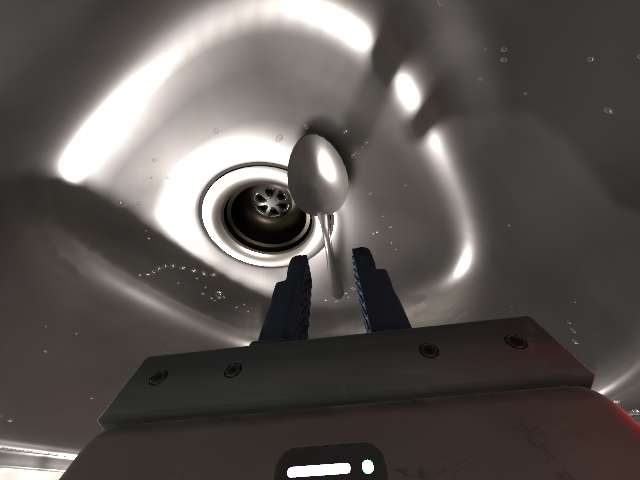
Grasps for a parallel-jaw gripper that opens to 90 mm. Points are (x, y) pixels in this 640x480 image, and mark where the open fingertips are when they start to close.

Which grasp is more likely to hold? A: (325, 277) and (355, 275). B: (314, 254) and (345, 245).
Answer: B

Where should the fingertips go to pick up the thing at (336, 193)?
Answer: [[310, 240], [345, 235]]

